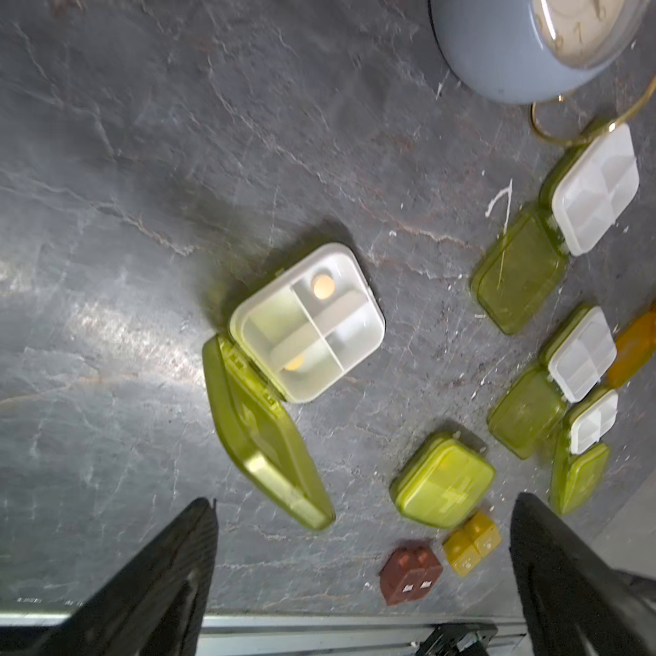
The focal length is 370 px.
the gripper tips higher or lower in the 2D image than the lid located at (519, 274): Lower.
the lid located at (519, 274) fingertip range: 19.9 centimeters.
